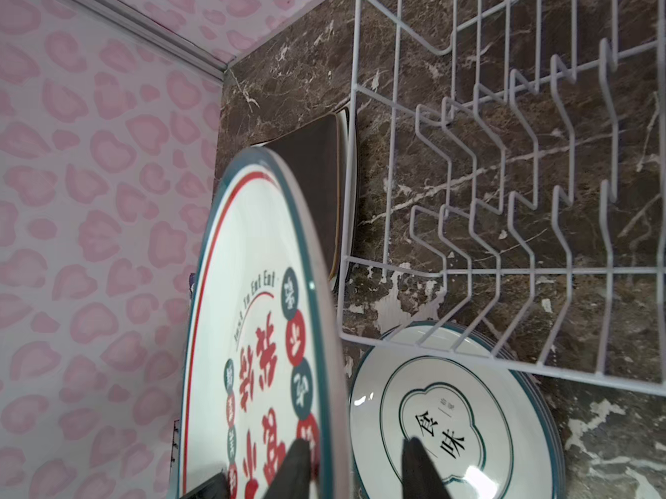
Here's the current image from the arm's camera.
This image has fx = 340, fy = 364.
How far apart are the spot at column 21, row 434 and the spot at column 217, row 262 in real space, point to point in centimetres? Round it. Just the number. 64
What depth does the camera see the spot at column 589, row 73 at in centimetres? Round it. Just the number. 27
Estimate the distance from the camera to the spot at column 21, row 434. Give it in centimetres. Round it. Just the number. 57
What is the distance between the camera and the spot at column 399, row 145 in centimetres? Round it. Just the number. 40
